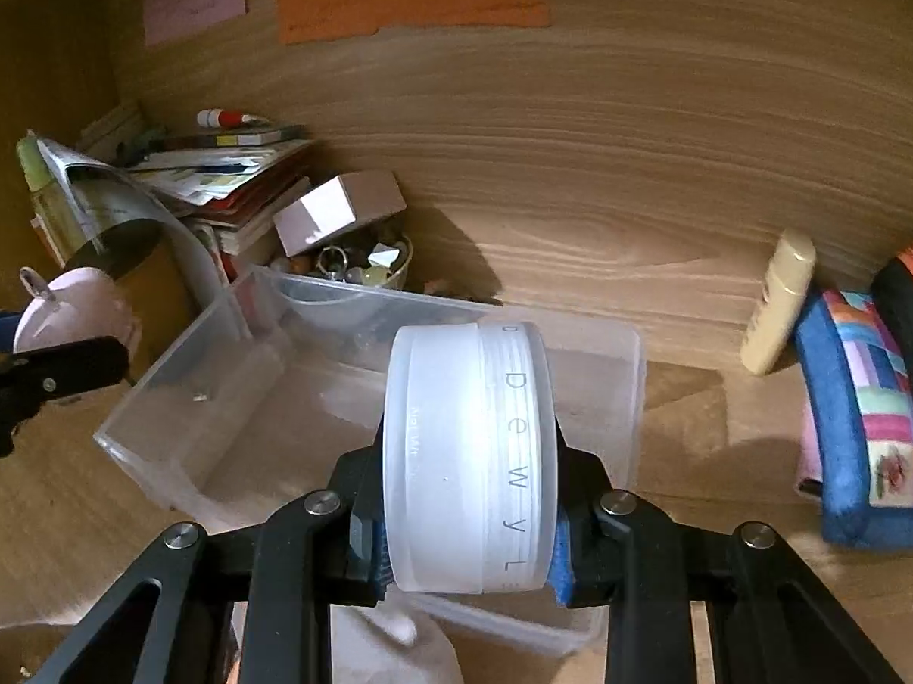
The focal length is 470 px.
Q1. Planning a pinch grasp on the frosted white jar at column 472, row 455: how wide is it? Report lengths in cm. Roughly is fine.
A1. 3 cm

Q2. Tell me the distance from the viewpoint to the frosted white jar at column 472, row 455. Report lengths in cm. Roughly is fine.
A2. 8 cm

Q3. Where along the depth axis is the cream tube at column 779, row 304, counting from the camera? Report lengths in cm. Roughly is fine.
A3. 25 cm

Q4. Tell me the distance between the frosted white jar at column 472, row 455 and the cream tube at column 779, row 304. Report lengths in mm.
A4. 266 mm

